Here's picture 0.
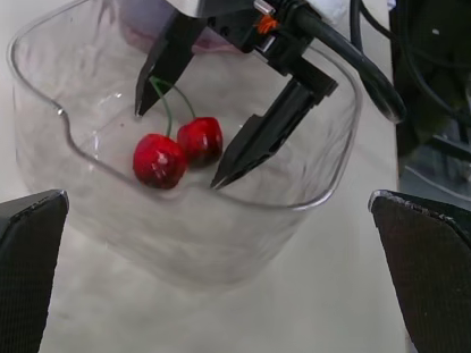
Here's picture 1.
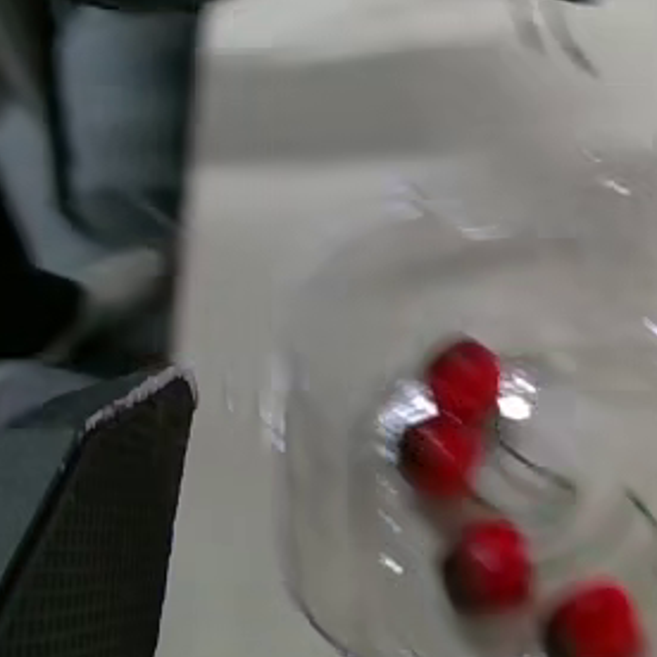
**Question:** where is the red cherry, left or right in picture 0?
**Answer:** left

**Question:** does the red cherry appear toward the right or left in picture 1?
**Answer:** right

